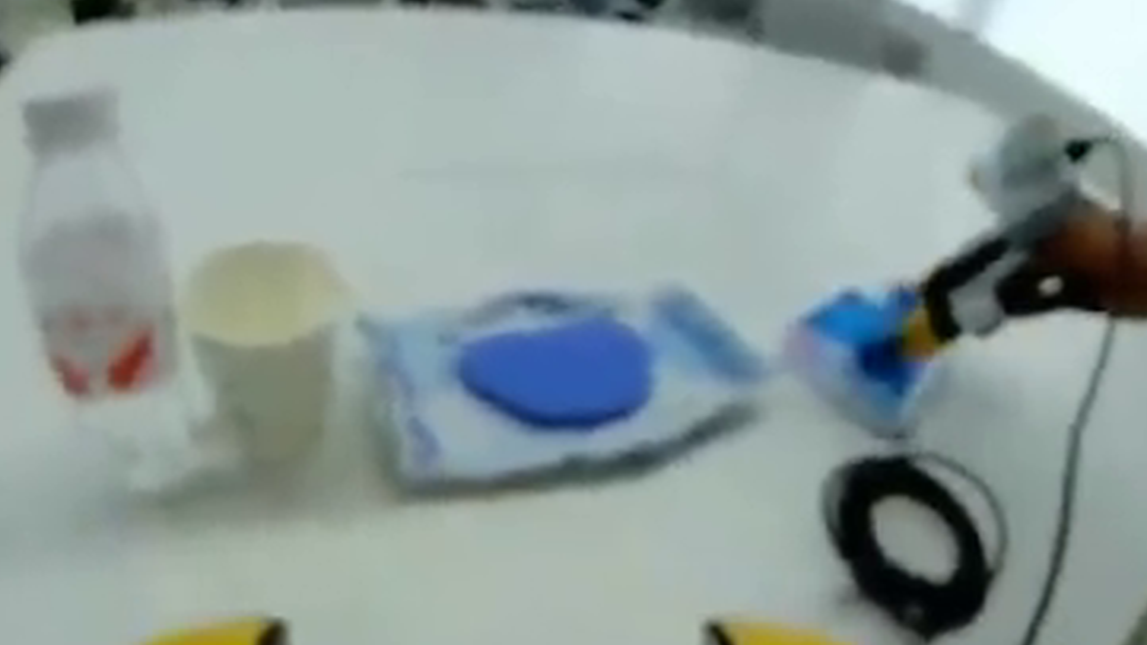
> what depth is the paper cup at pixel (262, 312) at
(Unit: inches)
10.0 inches.
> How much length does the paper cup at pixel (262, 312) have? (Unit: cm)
9.4 centimeters.
